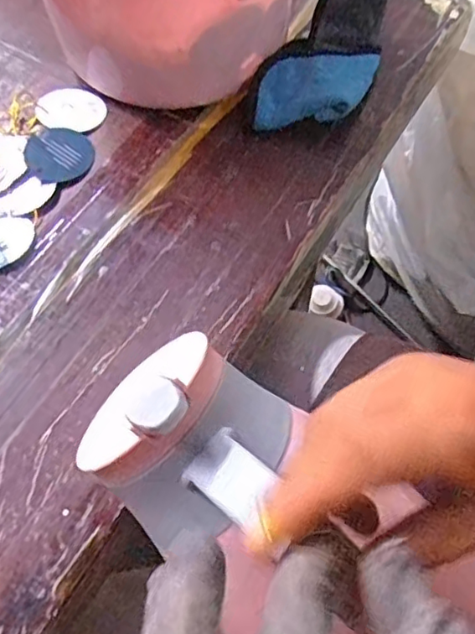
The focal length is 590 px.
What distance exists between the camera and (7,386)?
0.374m

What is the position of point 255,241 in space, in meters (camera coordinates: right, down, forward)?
(0.013, -0.054, 0.418)

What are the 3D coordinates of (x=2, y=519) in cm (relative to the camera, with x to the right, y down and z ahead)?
(-13.2, 11.3, 33.7)

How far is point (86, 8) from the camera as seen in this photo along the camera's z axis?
40.3 centimetres

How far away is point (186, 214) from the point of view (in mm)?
433

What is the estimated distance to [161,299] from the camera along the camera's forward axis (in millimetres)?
399

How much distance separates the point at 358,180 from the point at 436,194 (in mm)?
281

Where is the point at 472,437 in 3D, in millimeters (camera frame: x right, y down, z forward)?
(75, 38, 184)

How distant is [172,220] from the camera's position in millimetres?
431

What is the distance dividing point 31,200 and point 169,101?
0.448 feet

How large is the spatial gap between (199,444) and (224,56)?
303 millimetres

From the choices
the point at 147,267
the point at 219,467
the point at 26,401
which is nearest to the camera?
the point at 219,467

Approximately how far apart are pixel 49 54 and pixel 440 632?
514 mm

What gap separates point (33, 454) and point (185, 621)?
0.682 ft

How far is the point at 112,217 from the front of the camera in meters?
0.434

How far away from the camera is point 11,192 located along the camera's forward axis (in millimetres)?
439

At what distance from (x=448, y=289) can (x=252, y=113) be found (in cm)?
30.8

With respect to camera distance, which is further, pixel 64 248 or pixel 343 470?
pixel 64 248

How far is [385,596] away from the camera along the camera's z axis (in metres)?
0.166

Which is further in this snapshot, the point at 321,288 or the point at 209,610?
the point at 321,288

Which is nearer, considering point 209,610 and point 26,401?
point 209,610

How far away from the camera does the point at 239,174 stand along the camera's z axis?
1.461 feet

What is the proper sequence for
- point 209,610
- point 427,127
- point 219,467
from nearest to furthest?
1. point 209,610
2. point 219,467
3. point 427,127
